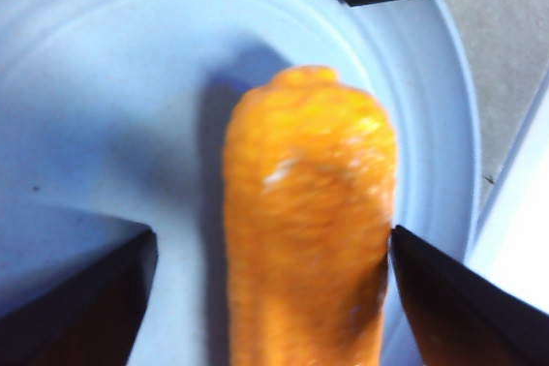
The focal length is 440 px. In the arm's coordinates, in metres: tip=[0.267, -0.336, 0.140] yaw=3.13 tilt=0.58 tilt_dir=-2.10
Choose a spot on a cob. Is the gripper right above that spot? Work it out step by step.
Cob: pixel (309, 211)
Where the gripper would land: (279, 239)
Offset right in the image ~ 0.003 m
Offset up in the image ~ 0.009 m
Image right, in the arm's axes = (cos(yaw), sin(yaw)) = (cos(3.13), sin(3.13)) = (-1.000, 0.012)
Image up, in the arm's axes = (-sin(yaw), cos(yaw)) = (-0.012, -1.000)
Move = offset right * image right + offset up * image up = 0.003 * (-1.000, 0.012) + 0.009 * (-0.012, -1.000) = (-0.003, -0.009) m
Goal = tip + move = (0.267, -0.336) + (-0.003, -0.009) = (0.264, -0.345) m
Distance to move = sqrt((-0.003)**2 + (-0.009)**2) = 0.009 m
Lined up (within 0.02 m)? 0.009 < 0.02, so yes
